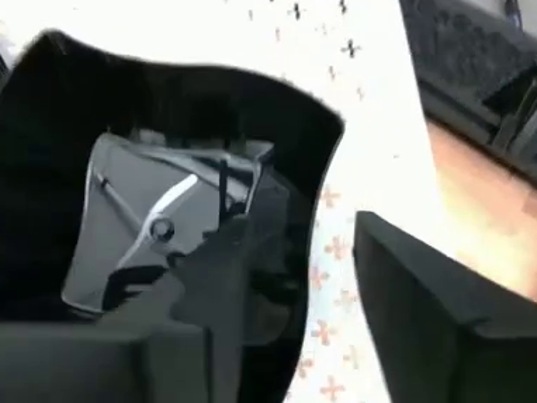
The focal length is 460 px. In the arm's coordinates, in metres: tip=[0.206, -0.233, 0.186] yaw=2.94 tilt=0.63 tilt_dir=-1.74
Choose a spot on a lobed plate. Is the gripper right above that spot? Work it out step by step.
Lobed plate: at (155, 207)
Where the gripper would land: (291, 243)
Error right in the picture ≈ -0.041 m
Error up in the picture ≈ 0.010 m
Picture right, in the arm's axes = (cos(yaw), sin(yaw)) = (cos(2.94), sin(2.94)) = (-0.980, 0.200)
Picture up, in the arm's axes = (-sin(yaw), cos(yaw)) = (-0.200, -0.980)
Move = error right * picture right + error up * picture up = -0.041 * (-0.980, 0.200) + 0.010 * (-0.200, -0.980) = (0.038, -0.018) m
Target = tip + move = (0.206, -0.233) + (0.038, -0.018) = (0.244, -0.251) m
Length of the move = sqrt(0.038^2 + (-0.018)^2) = 0.042 m
Lined up (within 0.02 m)? 0.042 >= 0.02, so no
